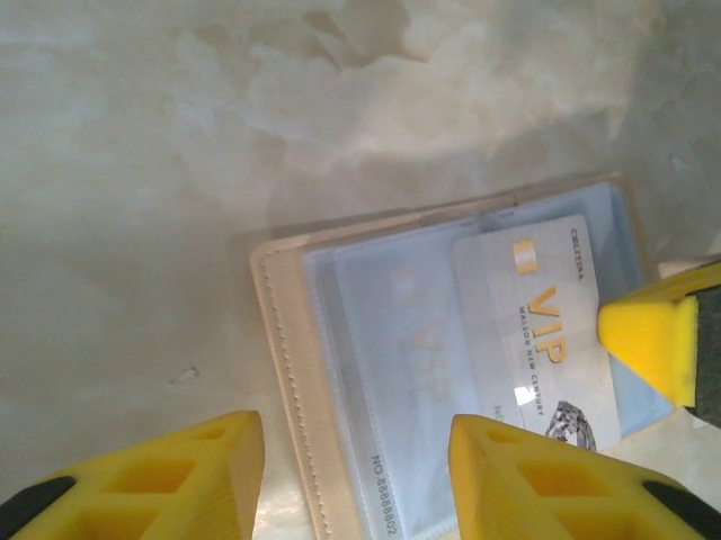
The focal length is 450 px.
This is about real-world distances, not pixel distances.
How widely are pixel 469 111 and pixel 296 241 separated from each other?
84 millimetres

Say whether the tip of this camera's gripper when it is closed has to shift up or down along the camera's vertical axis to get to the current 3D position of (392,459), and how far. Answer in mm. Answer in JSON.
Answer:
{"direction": "down", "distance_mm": 25}

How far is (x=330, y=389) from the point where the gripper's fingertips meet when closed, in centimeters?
4.5

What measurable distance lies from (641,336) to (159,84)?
0.17m

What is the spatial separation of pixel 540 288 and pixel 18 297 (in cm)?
15.9

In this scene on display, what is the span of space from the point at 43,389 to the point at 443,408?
11.3 centimetres

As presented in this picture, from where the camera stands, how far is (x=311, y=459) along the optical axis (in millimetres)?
134

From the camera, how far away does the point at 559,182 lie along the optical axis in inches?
7.02

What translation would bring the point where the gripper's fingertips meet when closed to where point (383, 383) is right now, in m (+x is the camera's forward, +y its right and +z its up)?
(0.046, 0.009, 0.000)

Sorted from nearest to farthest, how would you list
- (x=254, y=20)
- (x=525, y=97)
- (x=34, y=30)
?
(x=34, y=30) → (x=254, y=20) → (x=525, y=97)

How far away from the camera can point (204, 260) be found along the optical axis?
12.8 cm

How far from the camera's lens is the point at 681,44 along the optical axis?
214 millimetres

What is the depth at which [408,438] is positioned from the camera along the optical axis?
0.460 ft

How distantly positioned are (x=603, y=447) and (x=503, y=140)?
121 millimetres

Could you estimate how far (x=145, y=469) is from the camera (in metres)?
0.07

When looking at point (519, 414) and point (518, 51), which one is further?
point (518, 51)

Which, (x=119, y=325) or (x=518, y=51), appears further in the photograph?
(x=518, y=51)

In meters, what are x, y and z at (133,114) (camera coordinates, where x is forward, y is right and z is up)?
(0.125, -0.062, 0.045)

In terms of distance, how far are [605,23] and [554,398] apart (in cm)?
16.7

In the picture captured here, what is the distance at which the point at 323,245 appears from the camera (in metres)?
0.14

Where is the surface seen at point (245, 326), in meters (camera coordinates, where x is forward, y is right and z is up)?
(0.131, -0.032, -0.016)

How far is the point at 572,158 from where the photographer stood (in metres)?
0.18

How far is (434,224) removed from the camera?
156 millimetres

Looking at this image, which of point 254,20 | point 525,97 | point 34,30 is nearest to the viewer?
point 34,30

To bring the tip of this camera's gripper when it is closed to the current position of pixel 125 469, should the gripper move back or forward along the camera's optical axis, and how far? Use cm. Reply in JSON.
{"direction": "back", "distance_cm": 2.6}

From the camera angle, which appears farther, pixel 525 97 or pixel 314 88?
pixel 525 97

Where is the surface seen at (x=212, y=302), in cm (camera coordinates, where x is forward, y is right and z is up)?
(12.8, -4.1, -0.8)
